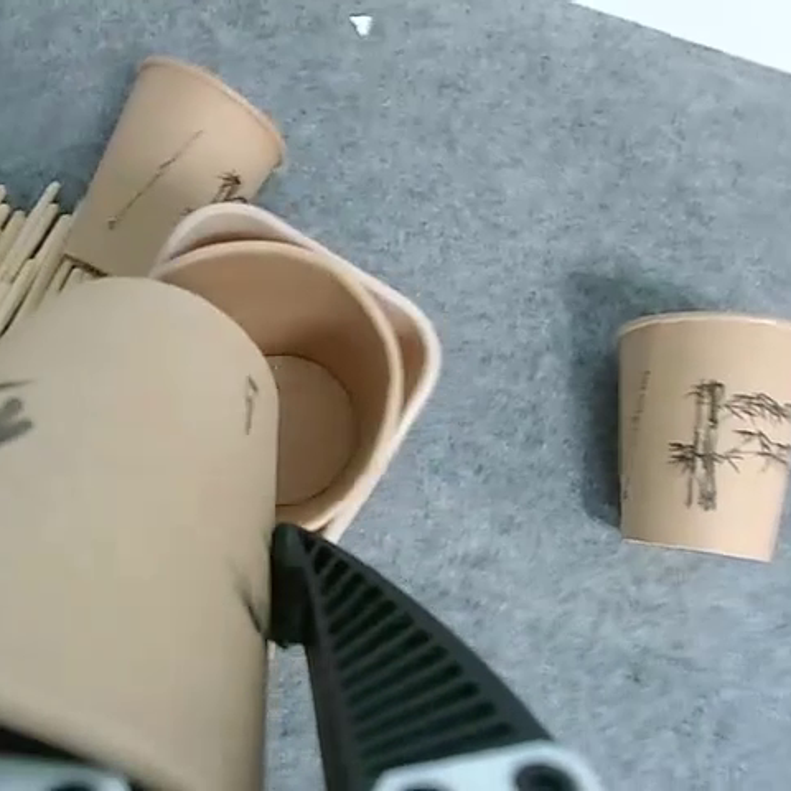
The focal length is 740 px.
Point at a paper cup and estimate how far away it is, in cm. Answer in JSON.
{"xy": [714, 383], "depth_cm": 27.6}
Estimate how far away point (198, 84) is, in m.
0.293
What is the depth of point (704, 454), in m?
0.277
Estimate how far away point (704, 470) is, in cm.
27.6
